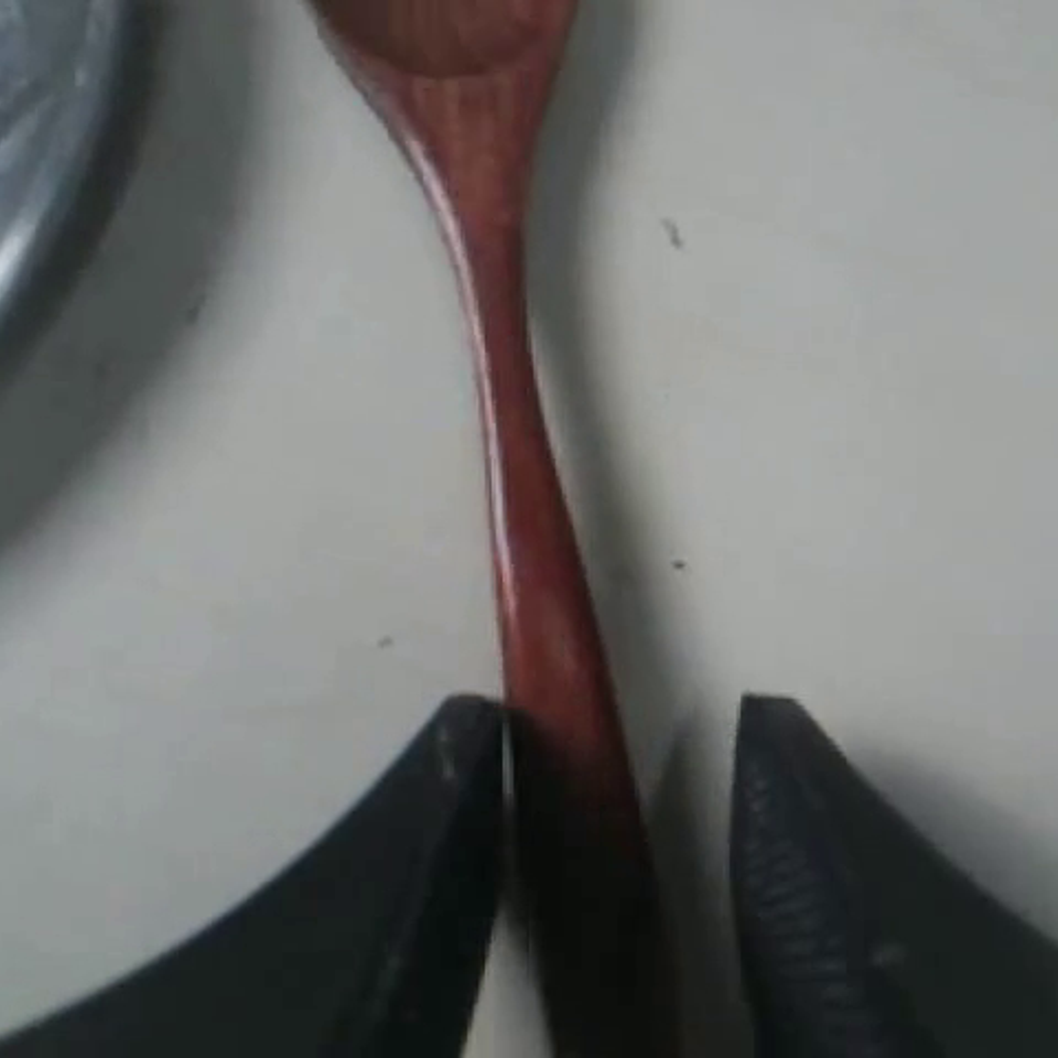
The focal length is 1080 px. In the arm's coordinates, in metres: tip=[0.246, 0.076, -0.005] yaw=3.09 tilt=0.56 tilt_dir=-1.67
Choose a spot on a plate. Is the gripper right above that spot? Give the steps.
Plate: pixel (20, 67)
Spot straight below the gripper: (626, 773)
Error right in the picture ≈ -0.081 m
Error up in the picture ≈ 0.088 m
Picture right, in the arm's axes = (cos(yaw), sin(yaw)) = (cos(3.09), sin(3.09)) = (-0.999, 0.052)
Picture up, in the arm's axes = (-sin(yaw), cos(yaw)) = (-0.052, -0.999)
Move = error right × picture right + error up × picture up = -0.081 × (-0.999, 0.052) + 0.088 × (-0.052, -0.999) = (0.076, -0.092) m
New position = tip + move = (0.246, 0.076) + (0.076, -0.092) = (0.322, -0.016) m
Distance to move = √(0.076² + (-0.092)²) = 0.119 m
Lined up (within 0.02 m)? 0.119 ≥ 0.02, so no
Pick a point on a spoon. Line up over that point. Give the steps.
Spoon: pixel (455, 76)
Spot straight below the gripper: (626, 773)
Error right in the picture ≈ -0.024 m
Error up in the picture ≈ 0.088 m
Picture right, in the arm's axes = (cos(yaw), sin(yaw)) = (cos(3.09), sin(3.09)) = (-0.999, 0.052)
Picture up, in the arm's axes = (-sin(yaw), cos(yaw)) = (-0.052, -0.999)
Move = error right × picture right + error up × picture up = -0.024 × (-0.999, 0.052) + 0.088 × (-0.052, -0.999) = (0.019, -0.089) m
New position = tip + move = (0.246, 0.076) + (0.019, -0.089) = (0.265, -0.013) m
Distance to move = √(0.019² + (-0.089)²) = 0.091 m
Lined up before the move (within 0.02 m)? 0.091 ≥ 0.02, so no
